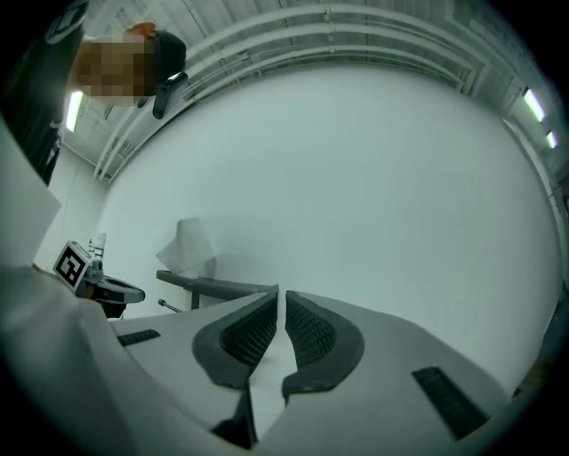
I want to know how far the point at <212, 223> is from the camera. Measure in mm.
356
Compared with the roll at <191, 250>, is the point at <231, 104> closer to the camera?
no
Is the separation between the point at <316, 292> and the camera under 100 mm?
no
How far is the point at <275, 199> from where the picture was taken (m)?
0.329
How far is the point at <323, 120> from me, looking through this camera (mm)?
391
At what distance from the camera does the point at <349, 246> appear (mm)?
253
